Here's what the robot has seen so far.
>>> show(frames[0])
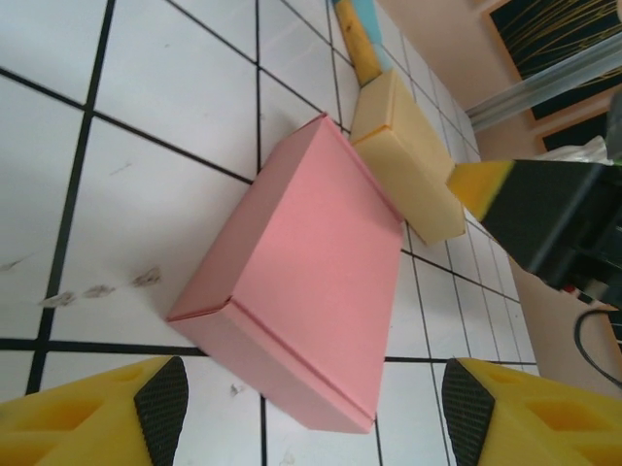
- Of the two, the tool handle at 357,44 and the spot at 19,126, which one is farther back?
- the tool handle at 357,44
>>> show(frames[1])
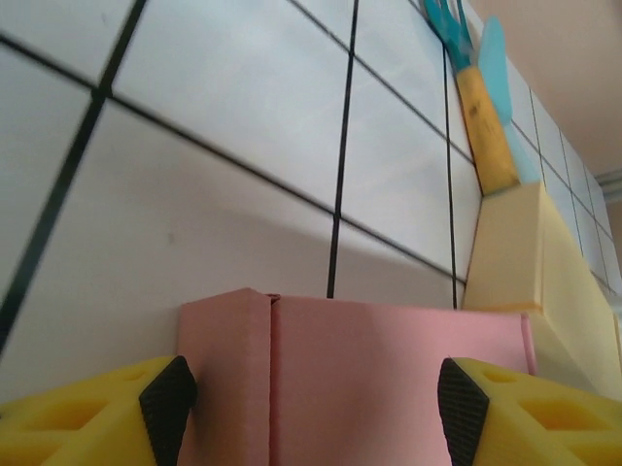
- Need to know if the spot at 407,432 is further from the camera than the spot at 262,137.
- no
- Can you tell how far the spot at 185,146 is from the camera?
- around 128 millimetres
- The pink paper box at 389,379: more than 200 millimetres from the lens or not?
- no
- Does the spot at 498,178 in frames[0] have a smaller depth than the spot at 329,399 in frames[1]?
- no
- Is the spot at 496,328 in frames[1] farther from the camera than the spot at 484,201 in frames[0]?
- no
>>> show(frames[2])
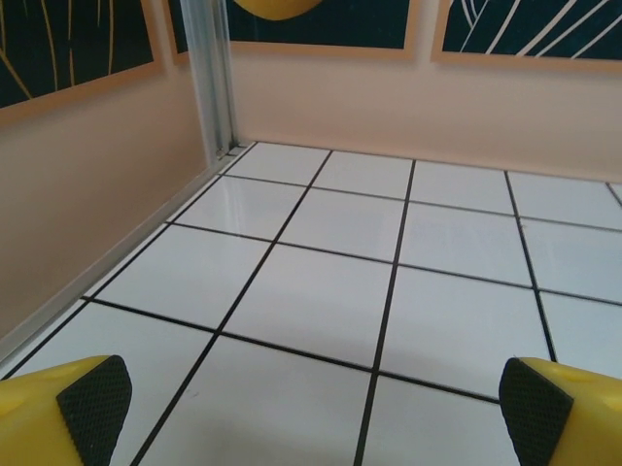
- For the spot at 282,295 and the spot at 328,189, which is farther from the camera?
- the spot at 328,189
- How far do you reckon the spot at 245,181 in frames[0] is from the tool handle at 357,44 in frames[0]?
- around 256 millimetres
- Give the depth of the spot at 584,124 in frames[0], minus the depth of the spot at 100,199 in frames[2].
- 376 millimetres
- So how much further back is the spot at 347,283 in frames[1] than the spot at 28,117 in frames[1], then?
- around 66 millimetres
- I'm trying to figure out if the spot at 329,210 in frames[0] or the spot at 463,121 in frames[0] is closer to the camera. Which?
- the spot at 329,210 in frames[0]
